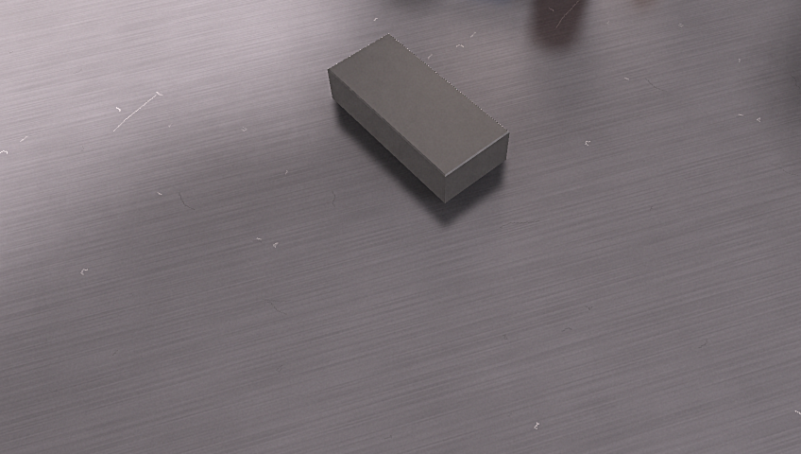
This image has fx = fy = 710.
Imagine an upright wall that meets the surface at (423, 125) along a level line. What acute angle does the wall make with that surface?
90°
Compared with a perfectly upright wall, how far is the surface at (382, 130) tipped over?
0°
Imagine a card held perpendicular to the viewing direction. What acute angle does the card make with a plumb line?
57°
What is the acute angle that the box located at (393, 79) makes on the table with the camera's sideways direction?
51°
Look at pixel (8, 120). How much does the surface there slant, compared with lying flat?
0°
